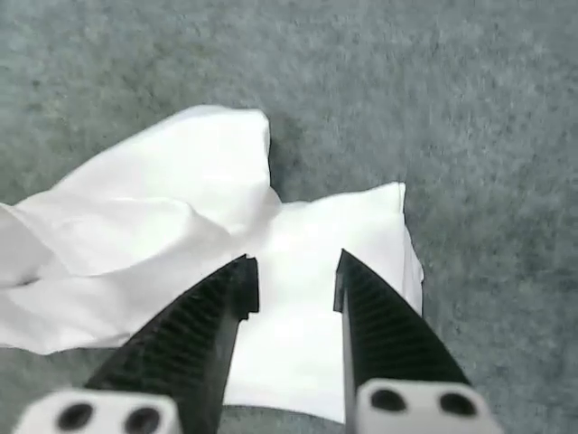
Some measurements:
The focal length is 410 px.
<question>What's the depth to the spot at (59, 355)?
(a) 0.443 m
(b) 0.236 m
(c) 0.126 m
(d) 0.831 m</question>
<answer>(b) 0.236 m</answer>
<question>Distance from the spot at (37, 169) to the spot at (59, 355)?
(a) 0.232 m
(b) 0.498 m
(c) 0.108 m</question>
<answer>(c) 0.108 m</answer>
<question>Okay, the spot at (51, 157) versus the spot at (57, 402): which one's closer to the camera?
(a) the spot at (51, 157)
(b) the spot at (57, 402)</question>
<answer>(b) the spot at (57, 402)</answer>
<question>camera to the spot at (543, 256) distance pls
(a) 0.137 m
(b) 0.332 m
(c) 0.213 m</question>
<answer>(c) 0.213 m</answer>
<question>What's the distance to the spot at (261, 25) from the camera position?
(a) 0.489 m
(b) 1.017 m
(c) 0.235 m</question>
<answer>(c) 0.235 m</answer>
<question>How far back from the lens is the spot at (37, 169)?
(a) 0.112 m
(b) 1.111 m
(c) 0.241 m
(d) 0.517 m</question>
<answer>(c) 0.241 m</answer>
